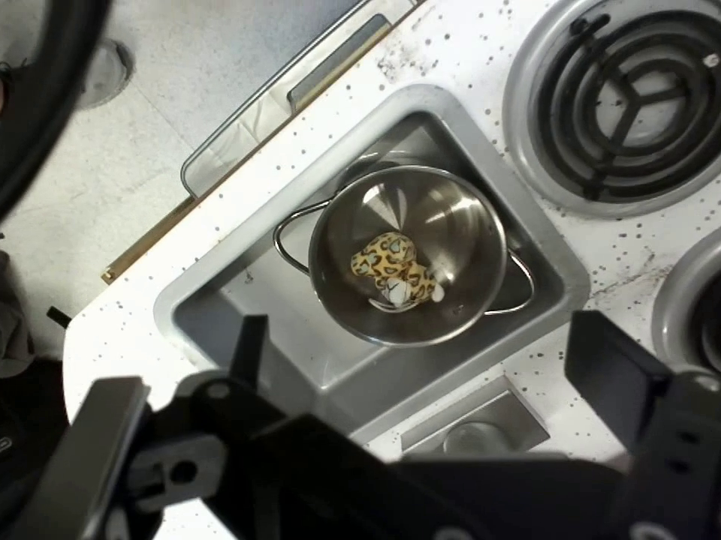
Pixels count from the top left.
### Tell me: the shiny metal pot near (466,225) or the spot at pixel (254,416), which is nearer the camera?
spot at pixel (254,416)

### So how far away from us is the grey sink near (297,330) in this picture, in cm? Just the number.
42.4

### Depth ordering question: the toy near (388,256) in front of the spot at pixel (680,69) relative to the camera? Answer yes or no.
no

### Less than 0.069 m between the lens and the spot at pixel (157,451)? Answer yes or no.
no

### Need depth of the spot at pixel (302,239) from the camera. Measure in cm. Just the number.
37.8

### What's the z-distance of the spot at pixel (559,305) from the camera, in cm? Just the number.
34.6

